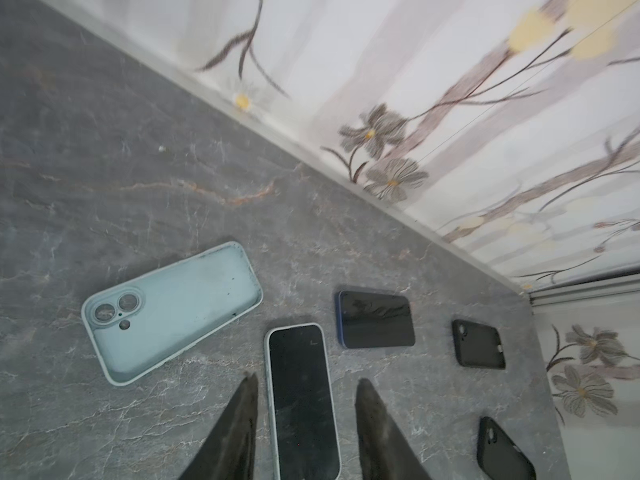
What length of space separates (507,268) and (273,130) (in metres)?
0.662

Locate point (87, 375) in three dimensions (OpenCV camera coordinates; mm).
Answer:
(-185, 100, 205)

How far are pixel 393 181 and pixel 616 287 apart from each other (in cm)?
61.4

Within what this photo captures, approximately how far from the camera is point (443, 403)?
16.65 inches

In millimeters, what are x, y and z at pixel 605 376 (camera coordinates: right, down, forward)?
(643, 289, 639)

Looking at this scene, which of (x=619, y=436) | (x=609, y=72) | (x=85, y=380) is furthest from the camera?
(x=619, y=436)

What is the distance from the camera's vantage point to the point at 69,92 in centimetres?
26.0

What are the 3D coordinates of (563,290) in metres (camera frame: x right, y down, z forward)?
(0.638, 0.123, 0.737)

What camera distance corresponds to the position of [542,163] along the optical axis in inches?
17.42

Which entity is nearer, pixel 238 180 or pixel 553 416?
pixel 238 180

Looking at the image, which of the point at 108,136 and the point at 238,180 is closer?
the point at 108,136

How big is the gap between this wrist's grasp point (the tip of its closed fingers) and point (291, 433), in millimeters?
222

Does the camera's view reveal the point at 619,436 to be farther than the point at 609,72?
Yes

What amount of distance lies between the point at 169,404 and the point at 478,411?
1.570ft

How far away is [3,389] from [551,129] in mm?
636

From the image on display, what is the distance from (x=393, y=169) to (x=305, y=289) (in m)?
0.264

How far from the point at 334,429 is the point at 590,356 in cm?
72.9

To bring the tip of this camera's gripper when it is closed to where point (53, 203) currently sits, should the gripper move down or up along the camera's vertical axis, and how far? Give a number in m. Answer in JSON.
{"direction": "up", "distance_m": 0.080}

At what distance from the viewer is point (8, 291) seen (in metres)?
0.194

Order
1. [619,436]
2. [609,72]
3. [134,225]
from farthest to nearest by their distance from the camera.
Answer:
[619,436]
[609,72]
[134,225]

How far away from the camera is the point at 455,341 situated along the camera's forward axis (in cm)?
48.7

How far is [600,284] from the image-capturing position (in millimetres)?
684

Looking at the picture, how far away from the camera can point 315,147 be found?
453 millimetres

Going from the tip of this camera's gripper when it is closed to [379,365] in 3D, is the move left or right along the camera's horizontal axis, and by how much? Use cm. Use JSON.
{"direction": "right", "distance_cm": 8.7}

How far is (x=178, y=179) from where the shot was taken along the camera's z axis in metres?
0.296

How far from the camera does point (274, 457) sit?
26.3 cm

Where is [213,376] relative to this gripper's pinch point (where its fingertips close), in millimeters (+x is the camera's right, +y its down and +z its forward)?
(-98, 73, 161)
